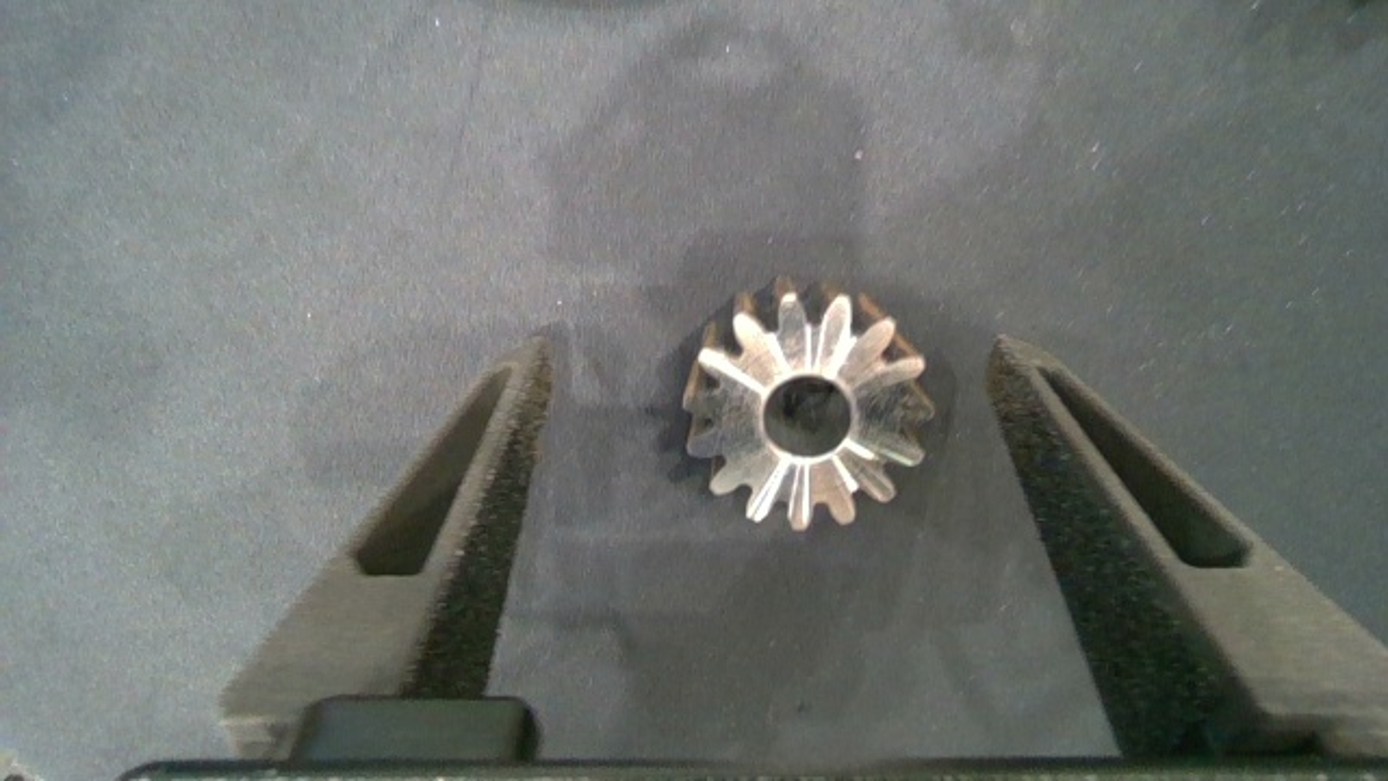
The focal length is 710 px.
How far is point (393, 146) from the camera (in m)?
0.133
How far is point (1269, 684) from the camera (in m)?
0.064
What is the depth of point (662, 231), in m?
0.134
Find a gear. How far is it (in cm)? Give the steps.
Location: (807, 404)
Endpoints: (687, 382), (912, 429)
Apparent size = sqrt((912 - 687)**2 + (429 - 382)**2) = 230 px
True size ~ 4.1 cm
Distance = focal length * true size / apparent size = 710 * 4.1 / 230 = 12.7 cm
